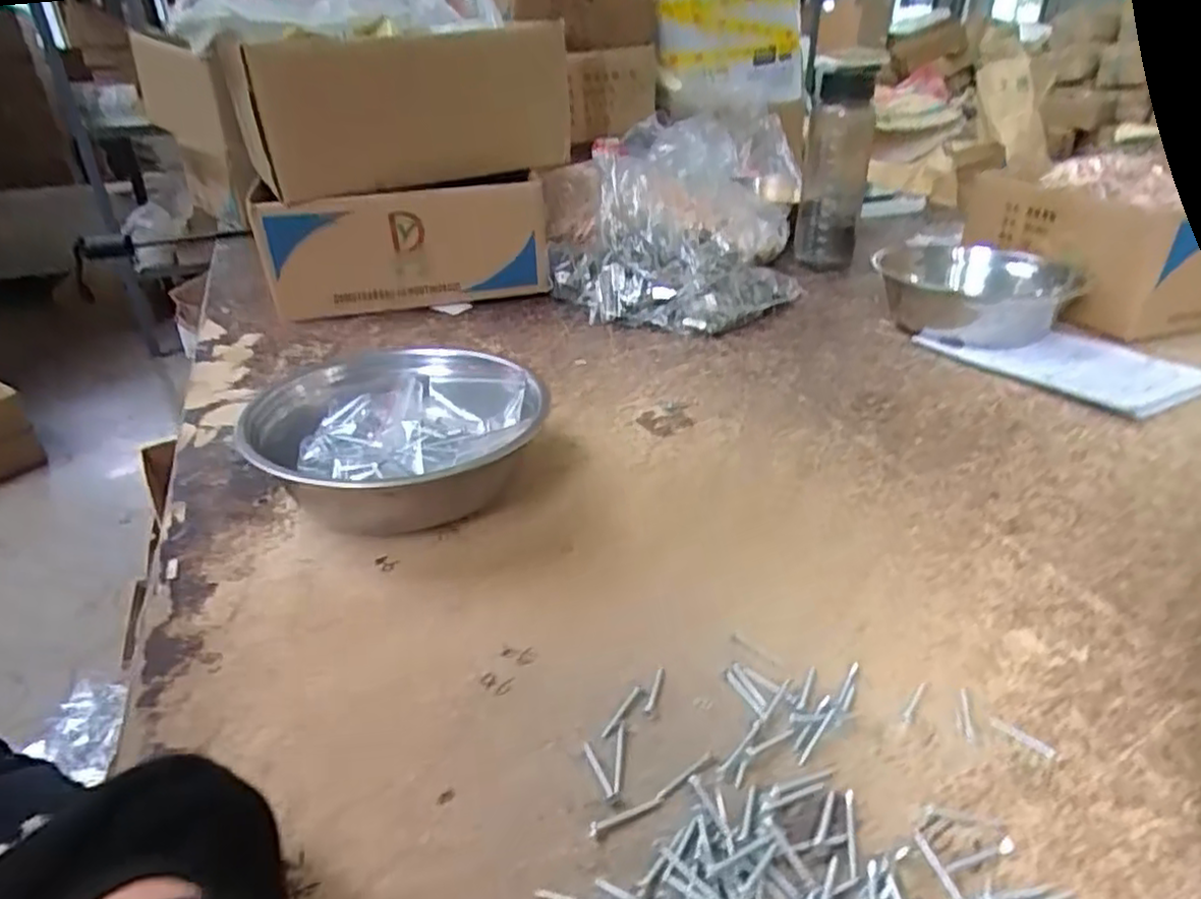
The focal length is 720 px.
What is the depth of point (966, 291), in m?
0.762
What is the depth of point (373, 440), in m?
0.474
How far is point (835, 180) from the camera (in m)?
0.911
